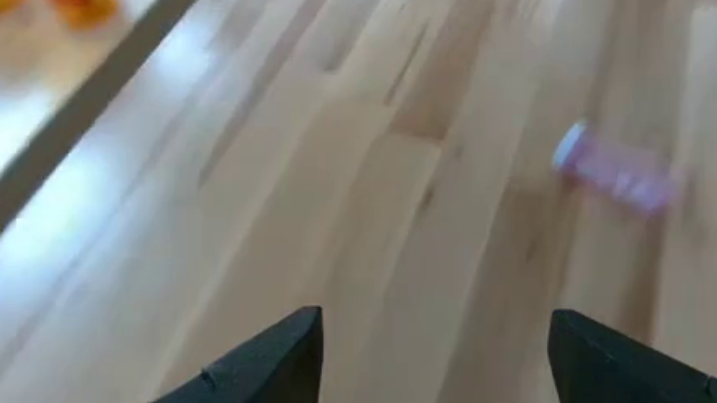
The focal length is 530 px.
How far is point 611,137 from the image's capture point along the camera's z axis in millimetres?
308

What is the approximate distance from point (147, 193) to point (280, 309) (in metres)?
0.13

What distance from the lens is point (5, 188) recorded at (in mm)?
157

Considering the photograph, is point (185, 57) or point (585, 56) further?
point (185, 57)

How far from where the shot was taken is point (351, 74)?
0.38 m

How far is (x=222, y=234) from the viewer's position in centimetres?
31.6

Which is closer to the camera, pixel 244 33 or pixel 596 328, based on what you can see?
pixel 596 328

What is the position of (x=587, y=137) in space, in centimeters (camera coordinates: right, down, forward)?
(13.0, -3.6, 29.3)

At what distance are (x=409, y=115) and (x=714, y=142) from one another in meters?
0.18

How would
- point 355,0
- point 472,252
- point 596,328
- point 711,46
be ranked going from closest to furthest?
point 596,328 → point 472,252 → point 711,46 → point 355,0

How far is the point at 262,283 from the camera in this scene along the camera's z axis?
29.2cm

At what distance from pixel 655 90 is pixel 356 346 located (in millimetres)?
244

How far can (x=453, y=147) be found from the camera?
0.32 m

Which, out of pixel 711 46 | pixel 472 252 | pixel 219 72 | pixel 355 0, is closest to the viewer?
pixel 472 252

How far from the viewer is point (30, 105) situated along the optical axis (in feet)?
0.56

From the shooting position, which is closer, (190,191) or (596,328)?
(596,328)

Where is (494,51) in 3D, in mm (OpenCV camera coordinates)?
(94, -103, 368)

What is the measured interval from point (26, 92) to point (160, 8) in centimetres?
5.3

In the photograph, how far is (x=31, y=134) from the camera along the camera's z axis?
16.3 centimetres

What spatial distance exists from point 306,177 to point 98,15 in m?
0.16

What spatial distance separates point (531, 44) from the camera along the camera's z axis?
0.37m

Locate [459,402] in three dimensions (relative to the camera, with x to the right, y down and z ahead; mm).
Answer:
(47, 93, 236)

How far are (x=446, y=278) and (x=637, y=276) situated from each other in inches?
3.81
